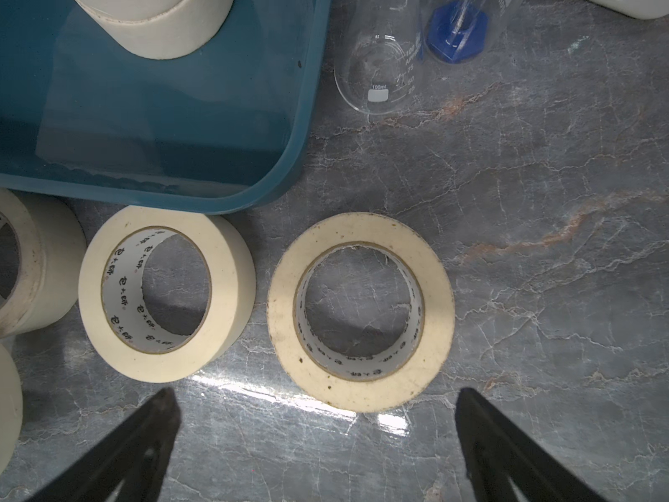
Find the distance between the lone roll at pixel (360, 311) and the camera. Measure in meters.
Close to 0.214 m.
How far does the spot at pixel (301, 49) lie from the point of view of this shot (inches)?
That's 8.5 in.
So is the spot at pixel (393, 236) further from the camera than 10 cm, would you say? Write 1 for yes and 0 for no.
1
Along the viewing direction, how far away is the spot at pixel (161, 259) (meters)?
Depth: 0.221 m.
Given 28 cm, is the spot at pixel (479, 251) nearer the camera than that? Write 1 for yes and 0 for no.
1
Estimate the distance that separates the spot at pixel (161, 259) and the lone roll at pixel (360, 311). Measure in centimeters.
Close to 16.5 cm.
